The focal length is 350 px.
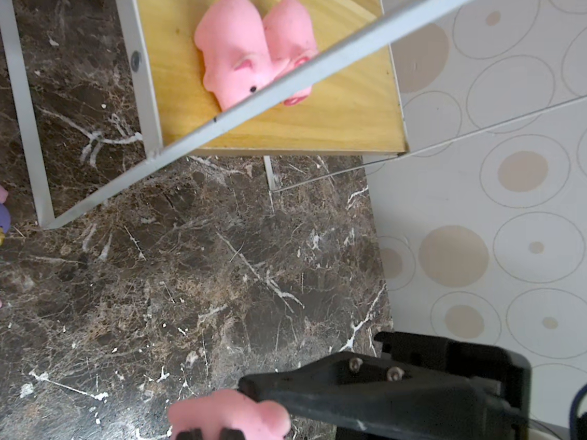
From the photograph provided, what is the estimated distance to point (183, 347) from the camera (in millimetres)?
309

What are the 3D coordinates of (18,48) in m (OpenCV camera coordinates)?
(-0.206, -0.123, 0.231)

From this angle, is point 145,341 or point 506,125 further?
point 506,125

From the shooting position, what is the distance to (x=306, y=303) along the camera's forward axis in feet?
1.592

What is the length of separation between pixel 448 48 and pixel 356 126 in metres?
0.489

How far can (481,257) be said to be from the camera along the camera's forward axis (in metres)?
0.689

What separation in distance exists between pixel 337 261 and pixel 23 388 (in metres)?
0.448

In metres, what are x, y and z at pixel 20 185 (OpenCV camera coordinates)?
(-0.197, -0.025, 0.217)

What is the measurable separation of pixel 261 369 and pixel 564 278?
1.643ft

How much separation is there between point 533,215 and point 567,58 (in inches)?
8.24

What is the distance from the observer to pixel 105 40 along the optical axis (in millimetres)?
297

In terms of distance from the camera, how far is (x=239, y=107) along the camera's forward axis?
112mm

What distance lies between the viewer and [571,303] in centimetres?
63.5

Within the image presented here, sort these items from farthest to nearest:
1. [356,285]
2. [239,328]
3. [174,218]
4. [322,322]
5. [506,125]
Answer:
[506,125], [356,285], [322,322], [239,328], [174,218]

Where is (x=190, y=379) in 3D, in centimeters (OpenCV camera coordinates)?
(-9.7, 14.3, 30.8)

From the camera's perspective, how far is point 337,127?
0.875ft

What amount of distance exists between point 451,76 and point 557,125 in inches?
6.48

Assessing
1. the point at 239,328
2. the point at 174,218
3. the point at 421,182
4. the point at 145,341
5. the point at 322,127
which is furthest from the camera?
the point at 421,182

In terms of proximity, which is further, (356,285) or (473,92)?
(473,92)

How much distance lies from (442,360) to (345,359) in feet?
0.139

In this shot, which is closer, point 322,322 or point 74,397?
point 74,397

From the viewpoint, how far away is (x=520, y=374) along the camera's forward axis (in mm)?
152

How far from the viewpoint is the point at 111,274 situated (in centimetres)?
26.2
